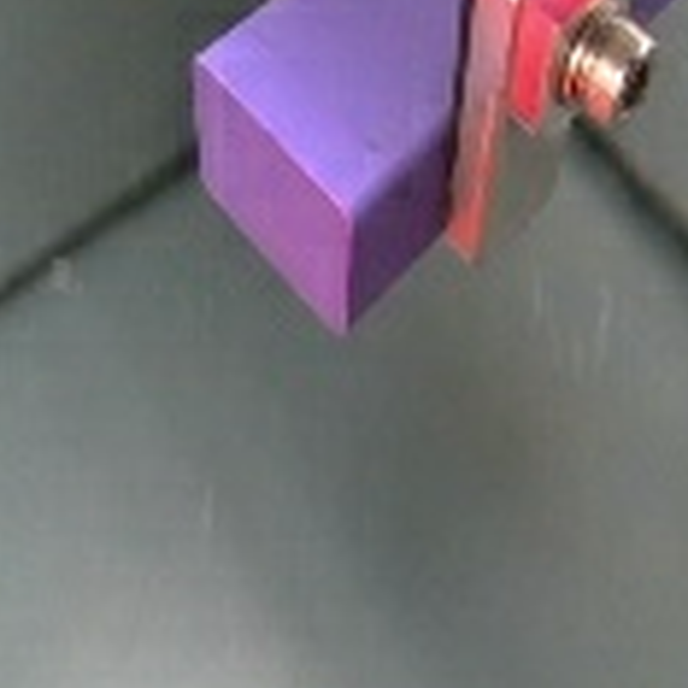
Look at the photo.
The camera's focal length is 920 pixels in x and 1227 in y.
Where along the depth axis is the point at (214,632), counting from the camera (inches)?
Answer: 11 in
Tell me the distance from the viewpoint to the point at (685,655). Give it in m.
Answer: 0.27 m
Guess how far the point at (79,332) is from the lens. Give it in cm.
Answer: 31 cm
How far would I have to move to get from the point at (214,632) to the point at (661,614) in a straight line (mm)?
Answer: 133 mm
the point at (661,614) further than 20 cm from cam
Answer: yep
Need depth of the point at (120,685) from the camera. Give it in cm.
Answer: 27 cm
